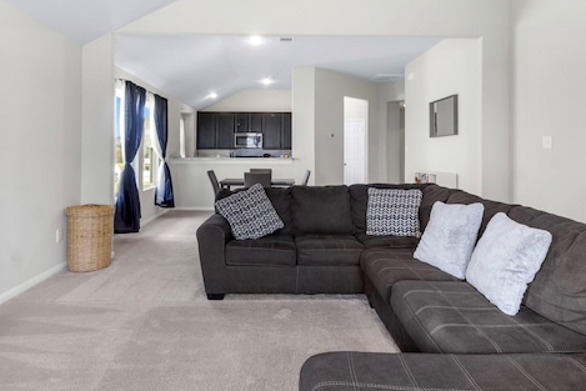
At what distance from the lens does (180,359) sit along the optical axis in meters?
2.35

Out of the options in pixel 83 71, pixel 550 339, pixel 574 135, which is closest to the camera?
pixel 550 339

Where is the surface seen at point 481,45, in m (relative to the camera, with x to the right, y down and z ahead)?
(1.98, -1.57, 4.59)

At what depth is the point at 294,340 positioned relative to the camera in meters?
2.61

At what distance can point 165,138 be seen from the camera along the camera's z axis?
306 inches

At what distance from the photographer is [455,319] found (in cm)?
185

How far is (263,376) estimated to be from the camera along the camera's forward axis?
2168 mm

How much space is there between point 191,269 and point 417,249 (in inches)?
89.3

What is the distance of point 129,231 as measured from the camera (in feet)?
20.0

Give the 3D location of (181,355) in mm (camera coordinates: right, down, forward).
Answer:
(-618, 890, 2397)

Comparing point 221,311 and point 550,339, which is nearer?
point 550,339

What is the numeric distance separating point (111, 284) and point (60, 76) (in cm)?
199

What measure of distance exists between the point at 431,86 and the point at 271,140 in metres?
4.96

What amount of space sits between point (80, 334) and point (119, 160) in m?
3.86

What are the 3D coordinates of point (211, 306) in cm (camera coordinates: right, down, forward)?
(-60, 83, 321)

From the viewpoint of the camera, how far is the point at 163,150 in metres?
7.63

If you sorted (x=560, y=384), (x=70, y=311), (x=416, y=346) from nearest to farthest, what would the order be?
(x=560, y=384), (x=416, y=346), (x=70, y=311)

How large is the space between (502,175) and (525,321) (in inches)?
123

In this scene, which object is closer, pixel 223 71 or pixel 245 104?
pixel 223 71

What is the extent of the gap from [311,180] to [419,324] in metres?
6.29

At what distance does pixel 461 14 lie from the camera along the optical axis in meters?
4.56

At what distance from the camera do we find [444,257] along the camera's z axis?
2.62m

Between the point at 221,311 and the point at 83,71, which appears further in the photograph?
the point at 83,71
